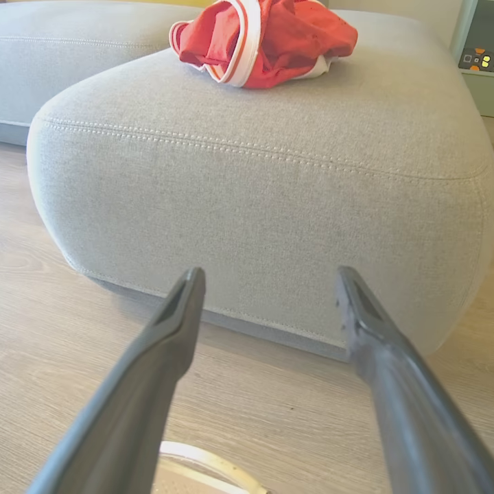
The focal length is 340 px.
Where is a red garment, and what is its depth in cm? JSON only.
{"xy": [259, 42], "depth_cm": 33.5}
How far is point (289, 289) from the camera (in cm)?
37.2
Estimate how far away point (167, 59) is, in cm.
45.7
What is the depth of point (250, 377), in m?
0.495
